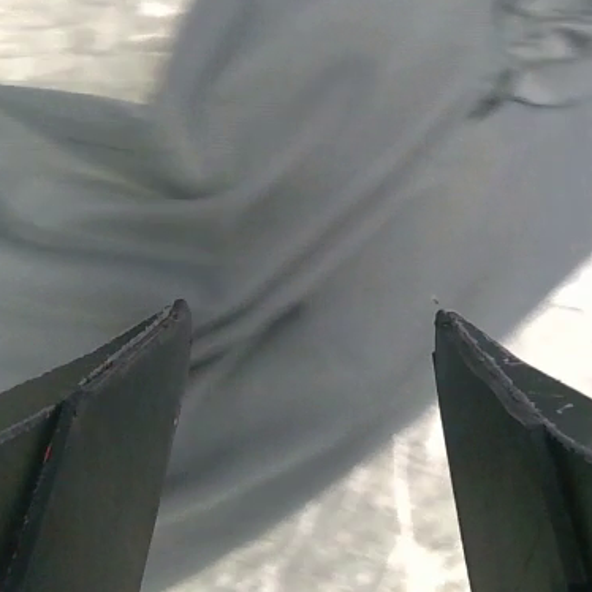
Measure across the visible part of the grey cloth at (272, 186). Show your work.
True size ≈ 18.6 cm
Edges: (190, 9), (387, 433)
Size in the image = √((387 - 190)² + (433 - 9)²) = 468 px
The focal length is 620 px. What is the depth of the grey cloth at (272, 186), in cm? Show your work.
Distance from the camera = focal length × true size / size in the image = 620 × 18.6 / 468 = 24.6 cm
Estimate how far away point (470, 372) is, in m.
0.111
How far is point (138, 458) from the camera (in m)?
0.113
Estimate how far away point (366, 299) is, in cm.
25.6
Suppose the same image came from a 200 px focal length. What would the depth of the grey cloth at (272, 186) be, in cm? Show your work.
Distance from the camera = focal length × true size / size in the image = 200 × 18.6 / 468 = 7.9 cm
